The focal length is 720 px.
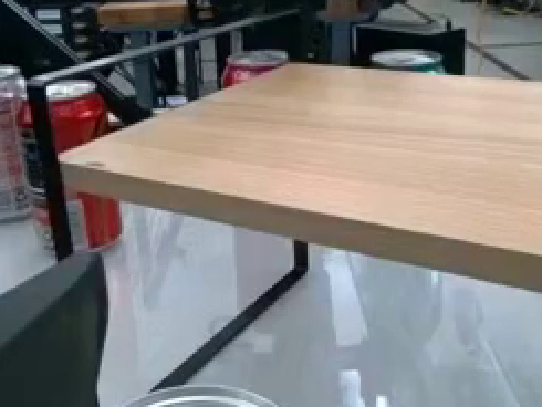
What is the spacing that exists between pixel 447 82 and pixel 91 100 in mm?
260

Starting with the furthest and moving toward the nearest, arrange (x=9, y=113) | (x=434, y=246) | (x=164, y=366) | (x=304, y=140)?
(x=9, y=113), (x=164, y=366), (x=304, y=140), (x=434, y=246)

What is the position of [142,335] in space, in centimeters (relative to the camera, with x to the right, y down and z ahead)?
(-7.8, 7.9, 44.1)

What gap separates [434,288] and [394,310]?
0.039m

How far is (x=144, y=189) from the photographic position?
26.8cm

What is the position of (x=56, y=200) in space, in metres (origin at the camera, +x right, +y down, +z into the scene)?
(-0.088, -0.002, 0.297)

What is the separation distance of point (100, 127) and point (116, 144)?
23.5 centimetres

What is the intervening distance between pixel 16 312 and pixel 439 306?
395 millimetres

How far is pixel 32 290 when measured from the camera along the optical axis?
0.296ft

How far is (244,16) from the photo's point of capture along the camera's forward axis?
0.539 metres

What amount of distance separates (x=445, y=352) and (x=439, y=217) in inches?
8.20

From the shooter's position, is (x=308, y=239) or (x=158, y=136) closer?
(x=308, y=239)

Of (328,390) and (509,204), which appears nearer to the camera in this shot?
(509,204)

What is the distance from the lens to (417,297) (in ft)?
1.512

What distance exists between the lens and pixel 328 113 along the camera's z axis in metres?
0.331

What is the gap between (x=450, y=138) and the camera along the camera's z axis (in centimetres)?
28.7

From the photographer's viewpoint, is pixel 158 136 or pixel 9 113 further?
pixel 9 113

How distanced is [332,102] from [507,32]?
434.4 cm

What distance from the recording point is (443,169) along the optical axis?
257 millimetres

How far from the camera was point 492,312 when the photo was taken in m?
0.439

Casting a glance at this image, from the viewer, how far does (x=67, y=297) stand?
8.9cm

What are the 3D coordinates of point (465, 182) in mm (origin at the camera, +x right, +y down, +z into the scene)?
(66, -7, 244)

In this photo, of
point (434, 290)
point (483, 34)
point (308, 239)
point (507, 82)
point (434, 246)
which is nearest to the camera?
point (434, 246)
